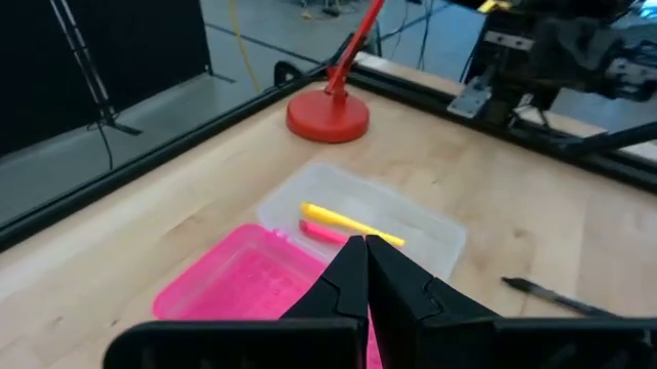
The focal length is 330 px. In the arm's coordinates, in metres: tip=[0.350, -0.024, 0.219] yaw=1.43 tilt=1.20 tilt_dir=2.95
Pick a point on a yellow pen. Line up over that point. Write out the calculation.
Yellow pen: at (351, 224)
Going straight down, the gripper lands: below the picture
Offset right in the picture ~ 0.042 m
Offset up in the picture ~ 0.208 m
Picture right, in the arm's axes = (cos(yaw), sin(yaw)) = (cos(1.43), sin(1.43)) = (0.140, 0.990)
Picture up, in the arm's axes = (-sin(yaw), cos(yaw)) = (-0.990, 0.140)
Move = offset right * picture right + offset up * picture up = 0.042 * (0.140, 0.990) + 0.208 * (-0.990, 0.140) = (-0.200, 0.071) m
Target = tip + move = (0.350, -0.024) + (-0.200, 0.071) = (0.150, 0.047) m
Distance to move = sqrt((-0.200)**2 + 0.071**2) = 0.212 m
Lined up to begin with (within 0.02 m)? 0.212 >= 0.02, so no
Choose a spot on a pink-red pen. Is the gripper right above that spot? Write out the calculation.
Pink-red pen: at (322, 233)
Going straight down, the gripper lands: below the picture
Offset right in the picture ~ 0.007 m
Offset up in the picture ~ 0.193 m
Picture right, in the arm's axes = (cos(yaw), sin(yaw)) = (cos(1.43), sin(1.43)) = (0.140, 0.990)
Picture up, in the arm's axes = (-sin(yaw), cos(yaw)) = (-0.990, 0.140)
Move = offset right * picture right + offset up * picture up = 0.007 * (0.140, 0.990) + 0.193 * (-0.990, 0.140) = (-0.190, 0.034) m
Target = tip + move = (0.350, -0.024) + (-0.190, 0.034) = (0.160, 0.010) m
Distance to move = sqrt((-0.190)**2 + 0.034**2) = 0.193 m
Lined up (within 0.02 m)? 0.193 >= 0.02, so no
